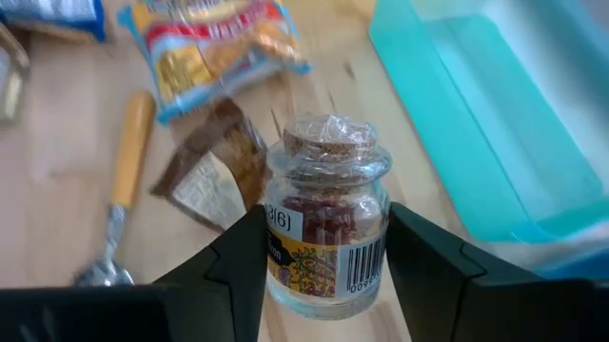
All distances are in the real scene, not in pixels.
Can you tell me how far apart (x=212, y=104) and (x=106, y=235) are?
0.405ft

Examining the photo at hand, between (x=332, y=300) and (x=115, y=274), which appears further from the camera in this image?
(x=115, y=274)

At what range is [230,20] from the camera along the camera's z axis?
22.8 centimetres

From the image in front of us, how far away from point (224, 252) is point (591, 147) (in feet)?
1.271

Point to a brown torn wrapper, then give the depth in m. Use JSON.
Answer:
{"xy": [214, 171], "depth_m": 0.200}

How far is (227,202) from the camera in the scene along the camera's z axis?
0.201 metres

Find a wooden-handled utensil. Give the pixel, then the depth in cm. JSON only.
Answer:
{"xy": [128, 156], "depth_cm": 22.2}

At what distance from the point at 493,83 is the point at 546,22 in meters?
0.084

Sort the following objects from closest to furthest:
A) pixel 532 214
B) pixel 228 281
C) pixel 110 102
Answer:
1. pixel 228 281
2. pixel 110 102
3. pixel 532 214

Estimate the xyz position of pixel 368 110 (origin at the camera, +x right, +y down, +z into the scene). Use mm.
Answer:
(60, -53, 282)

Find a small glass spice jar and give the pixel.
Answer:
(324, 228)

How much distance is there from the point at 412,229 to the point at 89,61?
0.282 m

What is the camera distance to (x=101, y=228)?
0.206 meters

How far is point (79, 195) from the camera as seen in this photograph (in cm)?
21.1

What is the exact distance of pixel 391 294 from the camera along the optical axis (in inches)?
8.81

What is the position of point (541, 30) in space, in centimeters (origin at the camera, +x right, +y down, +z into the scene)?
(25.6, -14.7, 32.8)

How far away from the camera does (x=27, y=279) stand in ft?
0.615

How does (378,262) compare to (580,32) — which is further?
(580,32)

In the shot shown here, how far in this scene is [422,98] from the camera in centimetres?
25.8

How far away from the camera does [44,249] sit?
0.195 meters
